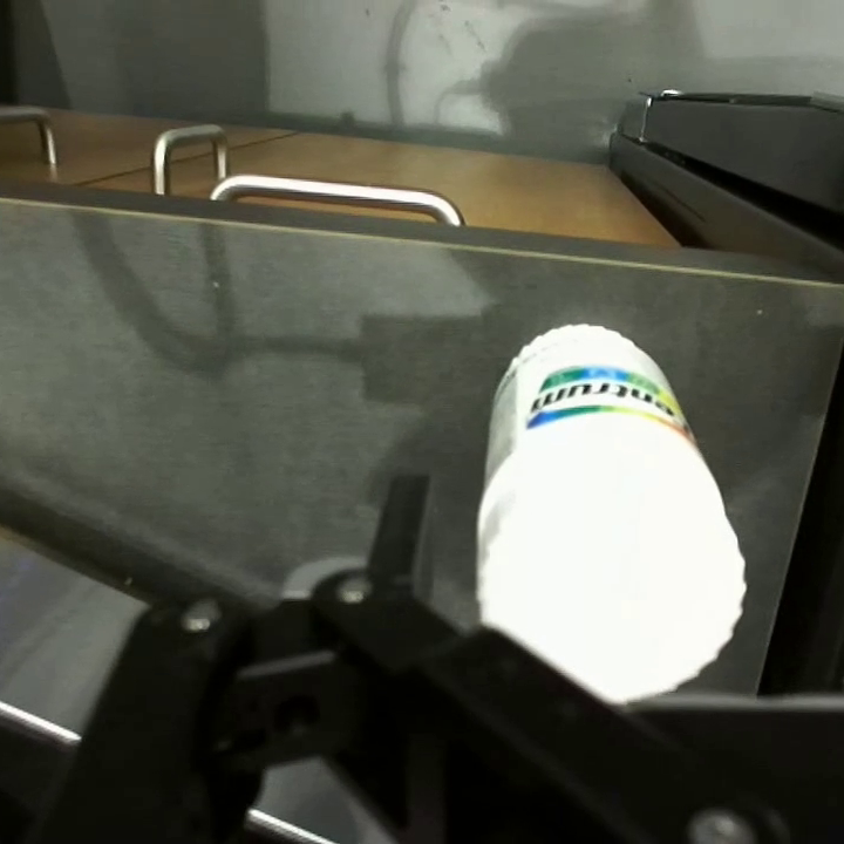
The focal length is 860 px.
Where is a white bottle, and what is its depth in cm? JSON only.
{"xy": [610, 560], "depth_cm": 17.1}
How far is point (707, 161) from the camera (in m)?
0.53
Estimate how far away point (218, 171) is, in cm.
53.1
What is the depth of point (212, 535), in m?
0.29
